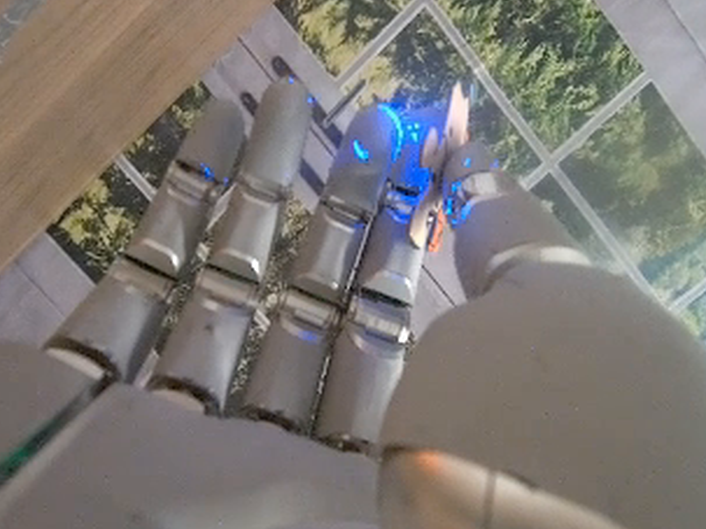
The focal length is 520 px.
depth from camera for the spot at pixel x=87, y=252
A. 17.5 centimetres B. 56.4 centimetres C. 31.4 centimetres D. 9.7 centimetres
B.

What distance is the spot at pixel x=131, y=189 from the camera at?
A. 55.1 centimetres B. 6.4 centimetres C. 26.8 centimetres D. 13.1 centimetres
A.

I'd like the distance from the camera to the spot at pixel x=697, y=283.
A. 32.2 centimetres B. 54.3 centimetres
B.

